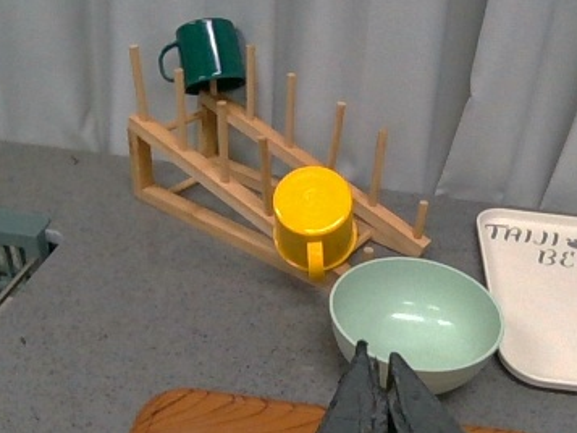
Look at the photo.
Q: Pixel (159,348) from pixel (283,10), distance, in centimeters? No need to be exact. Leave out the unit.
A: 39
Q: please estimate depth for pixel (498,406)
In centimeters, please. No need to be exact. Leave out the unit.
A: 49
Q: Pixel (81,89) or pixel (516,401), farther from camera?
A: pixel (81,89)
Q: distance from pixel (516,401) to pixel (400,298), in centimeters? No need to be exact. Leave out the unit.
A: 13
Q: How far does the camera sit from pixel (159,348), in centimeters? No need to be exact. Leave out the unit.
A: 53
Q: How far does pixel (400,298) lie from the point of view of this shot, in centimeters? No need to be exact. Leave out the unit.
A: 56
